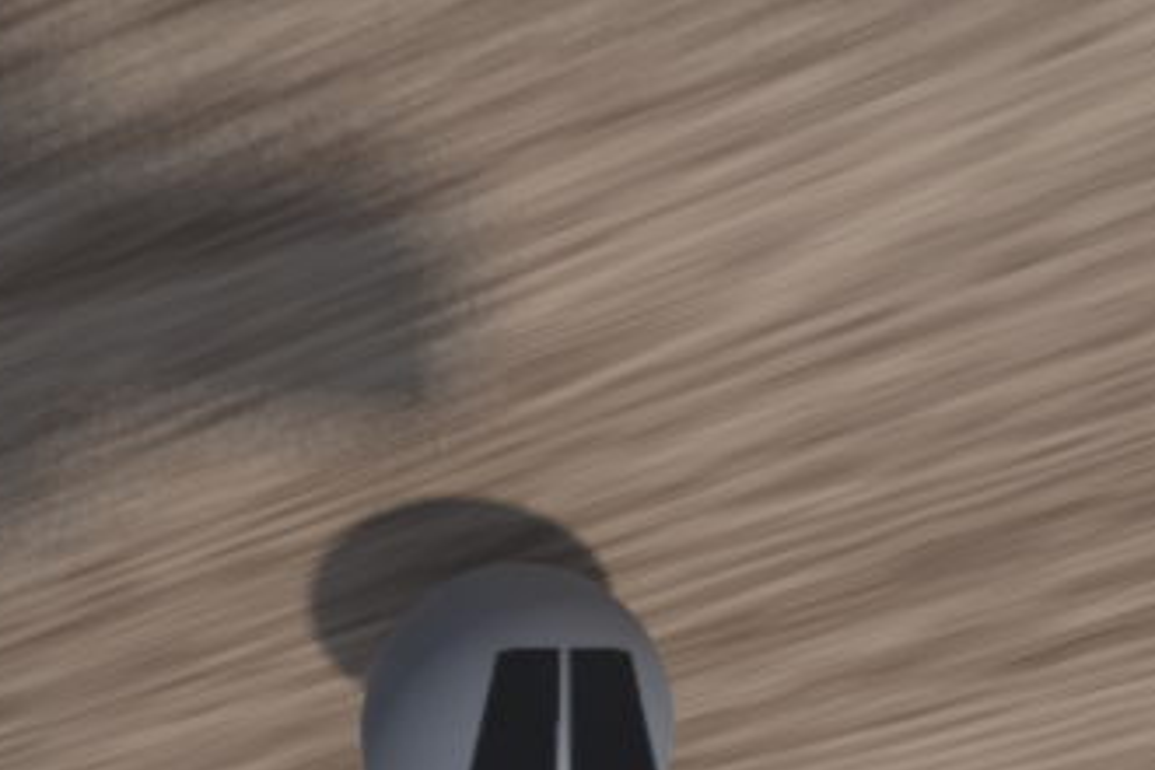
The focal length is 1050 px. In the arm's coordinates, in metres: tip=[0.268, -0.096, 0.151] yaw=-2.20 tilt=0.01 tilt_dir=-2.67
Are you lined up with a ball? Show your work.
Ball: pixel (453, 680)
Where the gripper would land: (560, 406)
Gap right in the image ≈ -0.014 m
Gap up in the image ≈ -0.021 m
Image right, in the arm's axes = (cos(yaw), sin(yaw)) = (cos(-2.20), sin(-2.20)) = (-0.589, -0.808)
Image up, in the arm's axes = (-sin(yaw), cos(yaw)) = (0.808, -0.589)
Move = gap right × image right + gap up × image up = -0.014 × (-0.589, -0.808) + (-0.021) × (0.808, -0.589) = (-0.009, 0.024) m
New position = tip + move = (0.268, -0.096) + (-0.009, 0.024) = (0.259, -0.072) m
Length of the move = √((-0.009)² + 0.024²) = 0.026 m
Lined up (within 0.02 m)? 0.026 ≥ 0.02, so no
